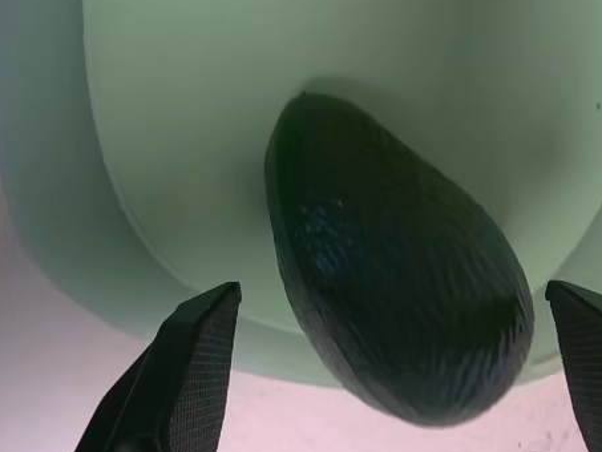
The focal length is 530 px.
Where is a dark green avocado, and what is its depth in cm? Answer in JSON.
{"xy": [407, 289], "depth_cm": 11.0}
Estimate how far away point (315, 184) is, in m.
0.119
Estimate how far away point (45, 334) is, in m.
0.156
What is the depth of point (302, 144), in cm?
12.7
